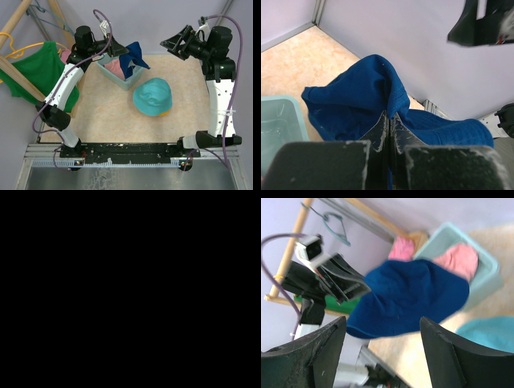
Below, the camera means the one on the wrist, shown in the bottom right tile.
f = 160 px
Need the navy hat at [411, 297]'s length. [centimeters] It measures roughly 20.6 cm.
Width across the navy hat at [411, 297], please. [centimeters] 12.6 cm or so.
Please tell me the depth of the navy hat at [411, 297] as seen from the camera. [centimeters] Close to 29.8 cm.
